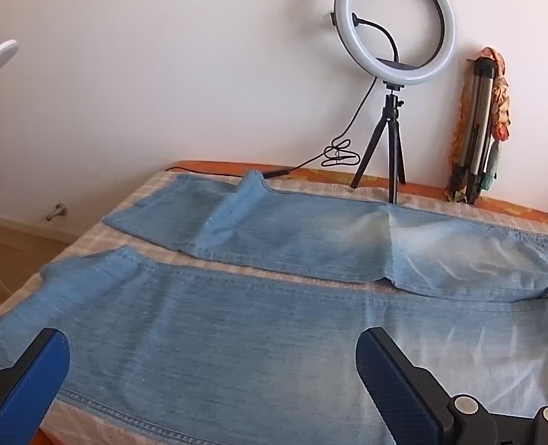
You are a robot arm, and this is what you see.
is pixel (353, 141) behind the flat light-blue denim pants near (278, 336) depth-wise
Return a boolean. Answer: True
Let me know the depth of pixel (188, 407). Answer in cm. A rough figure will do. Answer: About 29 cm from the camera.
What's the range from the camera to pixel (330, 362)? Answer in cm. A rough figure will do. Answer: It's about 34 cm away.
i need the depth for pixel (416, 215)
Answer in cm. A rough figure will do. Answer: Maybe 61 cm.
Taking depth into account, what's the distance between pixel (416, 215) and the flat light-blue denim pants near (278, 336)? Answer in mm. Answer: My estimate is 370 mm.
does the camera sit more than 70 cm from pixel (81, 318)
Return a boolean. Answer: False
